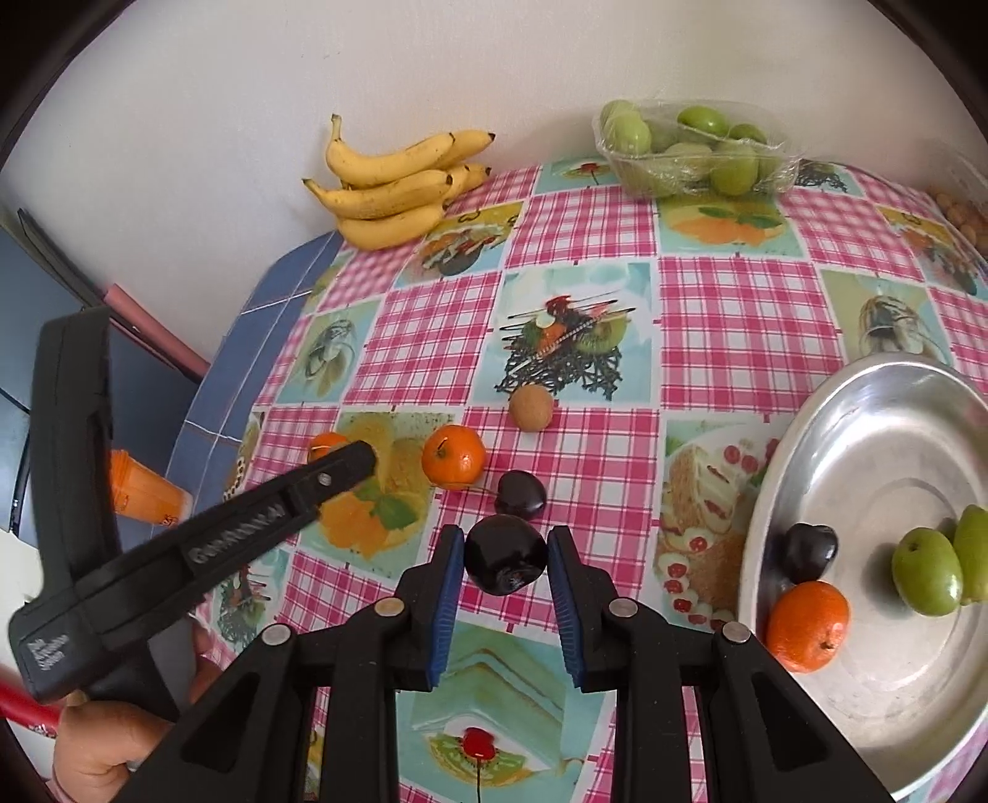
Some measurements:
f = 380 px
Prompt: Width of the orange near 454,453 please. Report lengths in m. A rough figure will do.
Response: 0.04 m

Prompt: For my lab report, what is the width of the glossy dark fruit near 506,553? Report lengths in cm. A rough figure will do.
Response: 3 cm

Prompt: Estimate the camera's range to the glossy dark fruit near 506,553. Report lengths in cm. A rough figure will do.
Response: 12 cm

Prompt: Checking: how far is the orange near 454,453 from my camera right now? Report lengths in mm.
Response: 205 mm

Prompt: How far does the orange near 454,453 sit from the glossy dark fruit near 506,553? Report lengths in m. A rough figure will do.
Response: 0.10 m

